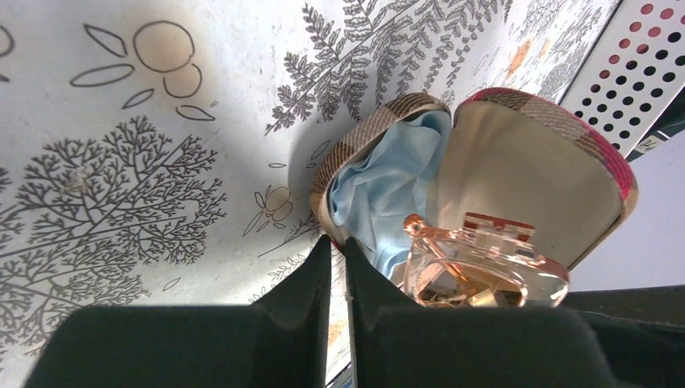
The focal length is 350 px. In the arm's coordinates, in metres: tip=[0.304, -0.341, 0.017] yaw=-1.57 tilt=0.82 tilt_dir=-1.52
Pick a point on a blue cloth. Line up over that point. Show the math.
Blue cloth: at (379, 187)
Spot straight below the gripper: (325, 230)
Error right in the picture ≈ 0.013 m
Error up in the picture ≈ 0.029 m
Picture right, in the arm's axes = (cos(yaw), sin(yaw)) = (cos(-1.57), sin(-1.57)) = (0.001, -1.000)
Picture up, in the arm's axes = (-sin(yaw), cos(yaw)) = (1.000, 0.001)
Move = error right × picture right + error up × picture up = 0.013 × (0.001, -1.000) + 0.029 × (1.000, 0.001) = (0.029, -0.013) m
New position = tip + move = (0.304, -0.341) + (0.029, -0.013) = (0.333, -0.354) m
Distance to move = √(0.029² + (-0.013)²) = 0.032 m
Lined up before moving (within 0.02 m)? 0.032 ≥ 0.02, so no
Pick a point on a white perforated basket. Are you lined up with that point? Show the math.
White perforated basket: at (628, 81)
Spot straight below the gripper: (325, 230)
Error right in the picture ≈ 0.357 m
Error up in the picture ≈ -0.049 m (as if seen from straight overhead; perspective puts the point's pixel above the landing spot)
Picture right, in the arm's axes = (cos(yaw), sin(yaw)) = (cos(-1.57), sin(-1.57)) = (0.001, -1.000)
Picture up, in the arm's axes = (-sin(yaw), cos(yaw)) = (1.000, 0.001)
Move = error right × picture right + error up × picture up = 0.357 × (0.001, -1.000) + (-0.049) × (1.000, 0.001) = (-0.049, -0.357) m
New position = tip + move = (0.304, -0.341) + (-0.049, -0.357) = (0.255, -0.698) m
Distance to move = √((-0.049)² + (-0.357)²) = 0.360 m
Lined up (within 0.02 m)? 0.360 ≥ 0.02, so no
